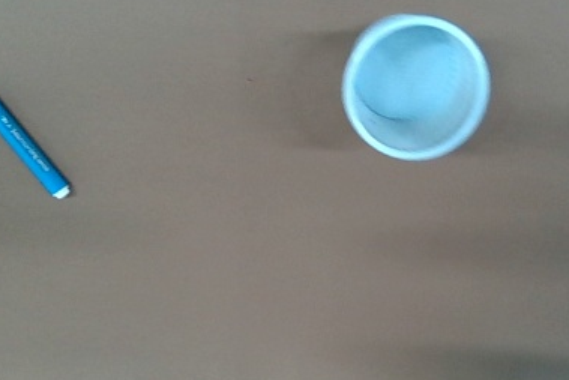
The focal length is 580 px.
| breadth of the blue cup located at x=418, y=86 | 3.7 inches |
